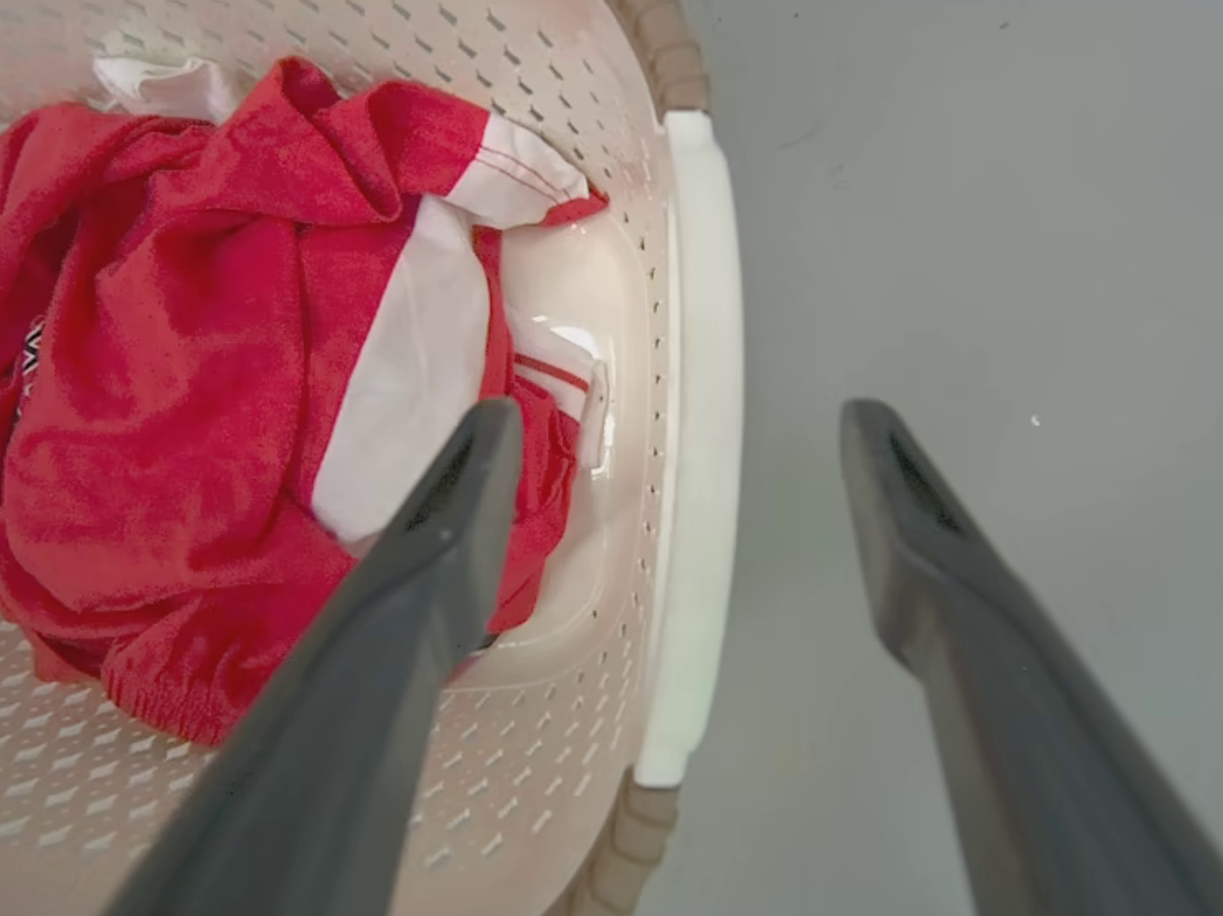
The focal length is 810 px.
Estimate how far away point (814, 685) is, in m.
0.304
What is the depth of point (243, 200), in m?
0.269
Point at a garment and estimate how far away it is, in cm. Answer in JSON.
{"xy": [240, 268], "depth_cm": 27.0}
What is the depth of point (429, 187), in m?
0.289
